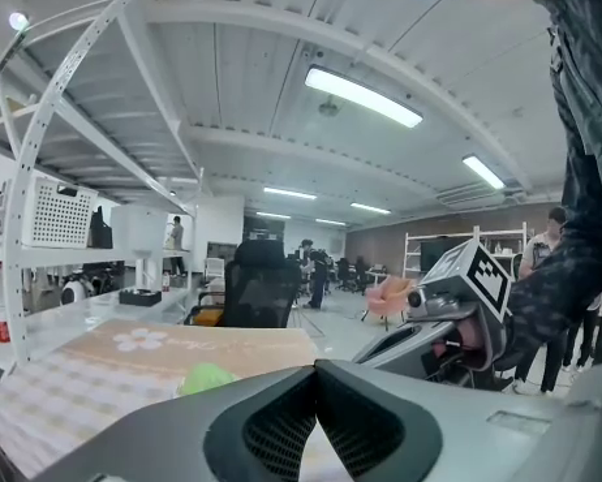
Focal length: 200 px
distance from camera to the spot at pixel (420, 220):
4.79 metres.
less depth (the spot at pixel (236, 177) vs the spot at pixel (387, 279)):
The spot at pixel (387, 279).
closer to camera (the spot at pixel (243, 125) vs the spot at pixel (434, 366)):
The spot at pixel (434, 366).
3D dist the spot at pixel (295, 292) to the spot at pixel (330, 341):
1.71 metres.
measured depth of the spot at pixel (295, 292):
1.13 metres.
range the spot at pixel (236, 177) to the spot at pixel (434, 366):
5.21 metres.
